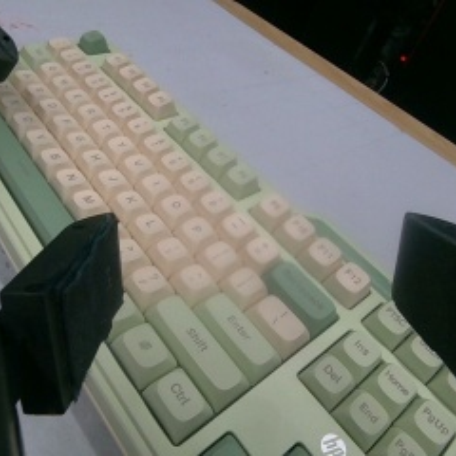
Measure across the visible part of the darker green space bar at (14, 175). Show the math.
Actual size ≈ 1.8 cm
Edge pixels: (4, 183), (33, 162)
Apparent size = √((33 - 4)² + (183 - 162)²) = 36 px
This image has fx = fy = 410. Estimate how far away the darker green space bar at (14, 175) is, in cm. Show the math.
Depth = focal length × actual size / apparent size = 410 × 1.8 / 36 = 20.5 cm
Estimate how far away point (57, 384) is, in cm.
7.0
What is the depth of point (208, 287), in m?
0.186
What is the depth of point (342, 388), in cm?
16.5
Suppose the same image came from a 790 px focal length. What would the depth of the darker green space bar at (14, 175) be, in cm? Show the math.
Depth = focal length × actual size / apparent size = 790 × 1.8 / 36 = 39.5 cm
